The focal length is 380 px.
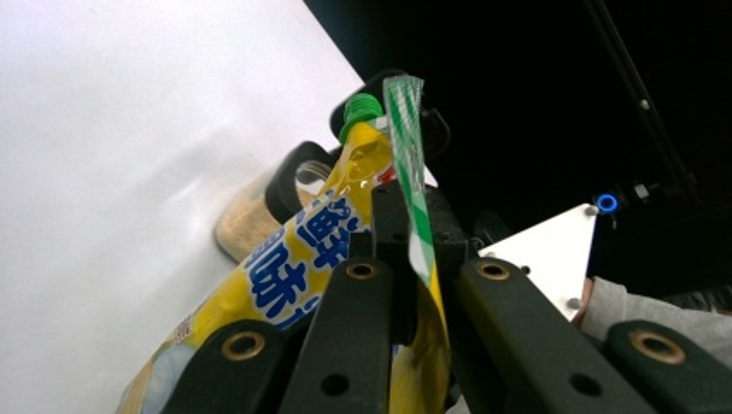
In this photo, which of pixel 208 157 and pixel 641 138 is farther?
pixel 641 138

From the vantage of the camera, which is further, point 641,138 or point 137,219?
point 641,138

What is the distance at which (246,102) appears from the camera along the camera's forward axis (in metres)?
0.36

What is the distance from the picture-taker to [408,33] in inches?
40.57

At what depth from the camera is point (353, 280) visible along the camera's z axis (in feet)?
0.24

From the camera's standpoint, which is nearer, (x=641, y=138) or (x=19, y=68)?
(x=19, y=68)

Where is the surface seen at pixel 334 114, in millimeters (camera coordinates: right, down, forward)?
(-23, -68, 276)

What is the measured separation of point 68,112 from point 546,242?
0.969 ft

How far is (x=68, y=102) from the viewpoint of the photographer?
9.33 inches

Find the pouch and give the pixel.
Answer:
(296, 266)

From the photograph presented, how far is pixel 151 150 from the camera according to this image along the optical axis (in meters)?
0.27

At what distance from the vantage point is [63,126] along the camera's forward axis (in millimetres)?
229

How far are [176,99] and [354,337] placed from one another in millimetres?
306

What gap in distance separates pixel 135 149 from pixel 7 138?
6.5 cm

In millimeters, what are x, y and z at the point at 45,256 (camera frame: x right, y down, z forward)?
(-170, 26, 197)

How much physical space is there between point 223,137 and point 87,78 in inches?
3.95

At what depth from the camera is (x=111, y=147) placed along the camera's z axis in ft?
0.81

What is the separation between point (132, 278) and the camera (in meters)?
0.23
